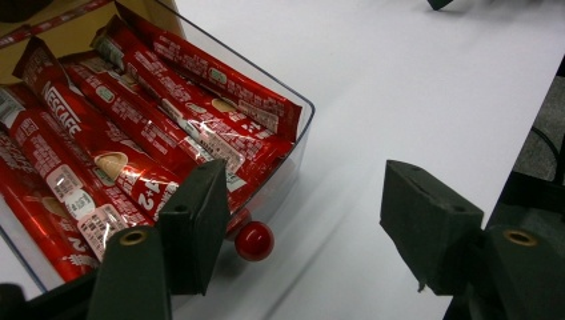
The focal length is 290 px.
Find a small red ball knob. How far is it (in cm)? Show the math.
Position in the image: (255, 240)
Opposite edges: (235, 241), (273, 241)
Size in the image = 273 − 235 = 38 px
Real size ≈ 1.7 cm
Depth = focal length × real size / size in the image = 290 × 1.7 / 38 = 13.0 cm
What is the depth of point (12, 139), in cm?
13.9
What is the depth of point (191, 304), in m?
0.142
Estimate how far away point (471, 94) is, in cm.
22.2
